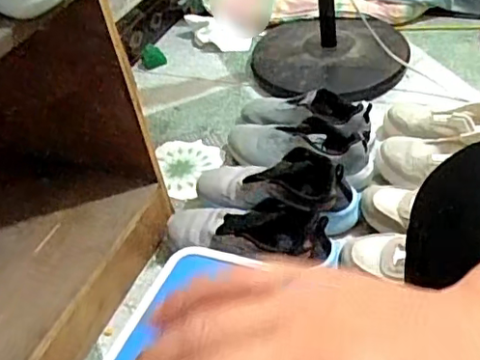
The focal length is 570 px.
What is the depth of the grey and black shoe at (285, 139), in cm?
106.0
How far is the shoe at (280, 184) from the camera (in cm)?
95.5
